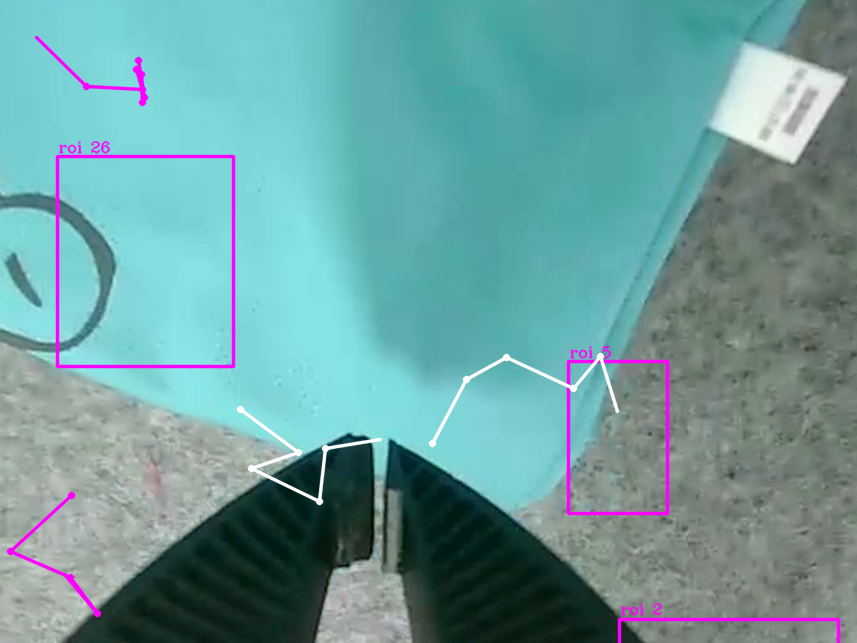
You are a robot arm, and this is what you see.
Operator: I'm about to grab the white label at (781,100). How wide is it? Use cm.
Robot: Maybe 1.7 centimeters.
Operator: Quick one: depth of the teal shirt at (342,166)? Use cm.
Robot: That's 15.4 centimeters.
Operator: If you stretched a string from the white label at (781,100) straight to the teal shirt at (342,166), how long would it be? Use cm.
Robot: About 7.9 centimeters.
